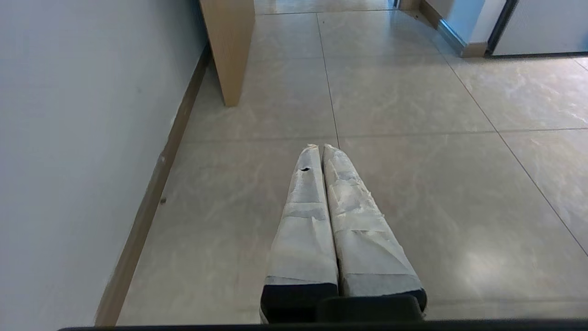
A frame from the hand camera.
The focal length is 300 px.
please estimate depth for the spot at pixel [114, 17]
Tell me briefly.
Measured from the camera, the spot at pixel [114, 17] is 76.3 centimeters away.

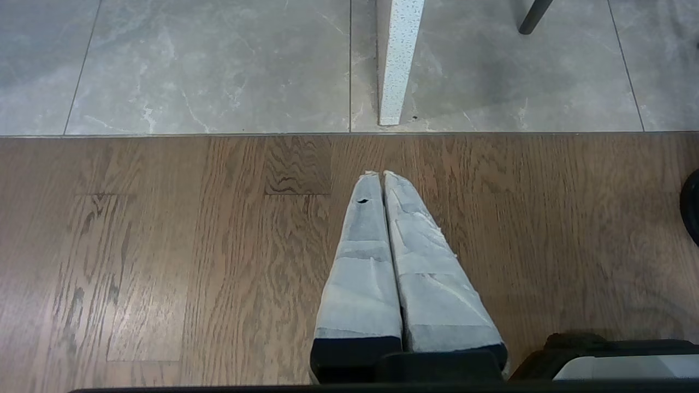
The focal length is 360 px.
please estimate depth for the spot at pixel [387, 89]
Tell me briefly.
Measured from the camera, the spot at pixel [387, 89] is 62.9 centimeters away.

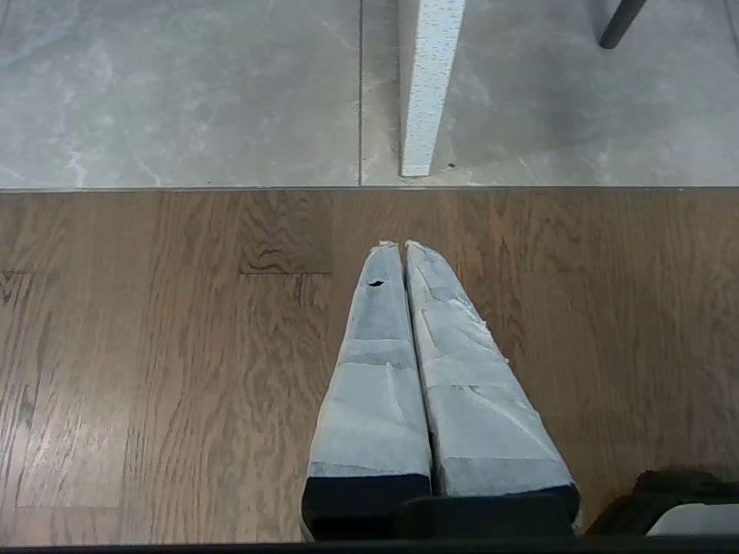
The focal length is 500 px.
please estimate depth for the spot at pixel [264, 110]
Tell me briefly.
Measured from the camera, the spot at pixel [264, 110] is 79.7 centimeters away.

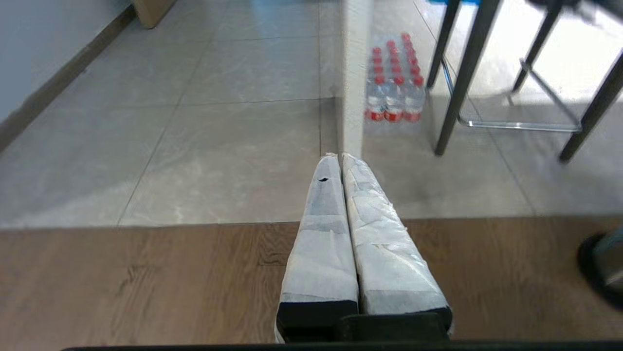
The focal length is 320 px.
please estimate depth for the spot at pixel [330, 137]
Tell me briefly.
Measured from the camera, the spot at pixel [330, 137] is 117.2 centimeters away.

